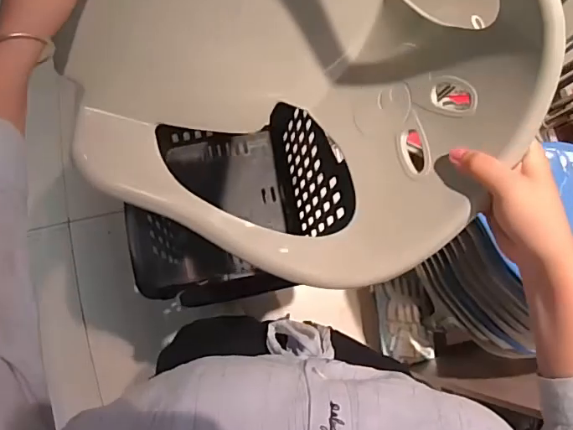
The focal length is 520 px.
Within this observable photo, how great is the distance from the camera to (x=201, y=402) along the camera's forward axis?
269 millimetres

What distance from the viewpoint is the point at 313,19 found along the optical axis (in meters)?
0.457

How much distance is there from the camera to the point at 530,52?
31.1 centimetres

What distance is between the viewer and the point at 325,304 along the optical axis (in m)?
1.355

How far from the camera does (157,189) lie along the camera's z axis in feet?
1.394

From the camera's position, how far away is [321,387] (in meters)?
0.294

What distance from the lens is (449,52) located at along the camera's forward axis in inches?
14.96

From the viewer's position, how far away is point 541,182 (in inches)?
12.87
